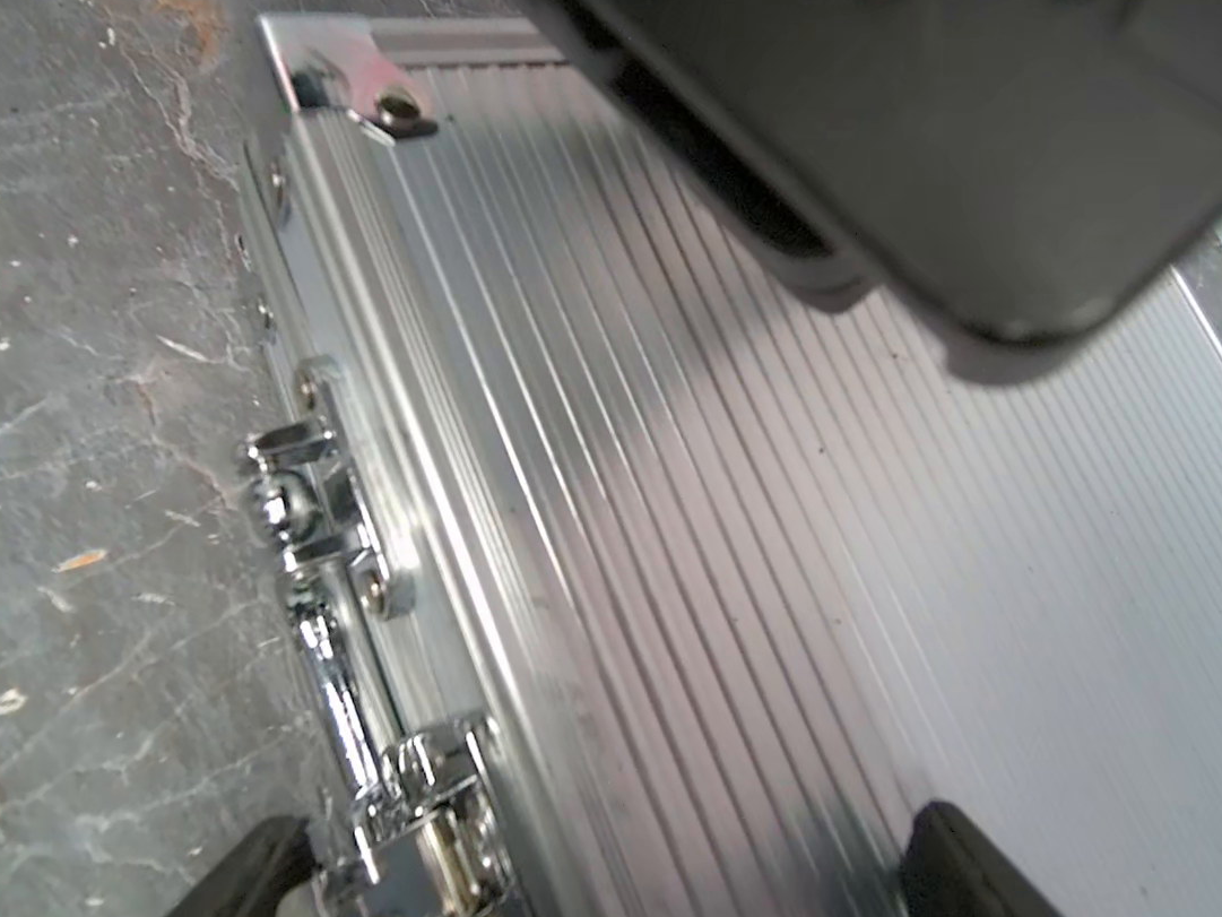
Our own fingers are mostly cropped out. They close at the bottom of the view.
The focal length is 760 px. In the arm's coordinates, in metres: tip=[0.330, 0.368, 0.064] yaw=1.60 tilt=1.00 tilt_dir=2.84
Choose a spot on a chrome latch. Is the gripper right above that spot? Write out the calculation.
Chrome latch: pixel (425, 875)
Going straight down, the gripper lands at: (603, 877)
Gap right in the picture ≈ -0.022 m
Gap up in the picture ≈ 0.001 m
Picture right, in the arm's axes = (cos(yaw), sin(yaw)) = (cos(1.60), sin(1.60)) = (-0.029, 1.000)
Picture up, in the arm's axes = (-sin(yaw), cos(yaw)) = (-1.000, -0.029)
Move = gap right · picture right + gap up · picture up = -0.022 · (-0.029, 1.000) + 0.001 · (-1.000, -0.029) = (0.000, -0.022) m
Target = tip + move = (0.330, 0.368) + (0.000, -0.022) = (0.330, 0.346) m
Length of the move = √(0.000² + (-0.022)²) = 0.022 m
Lined up (within 0.02 m)? 0.022 ≥ 0.02, so no
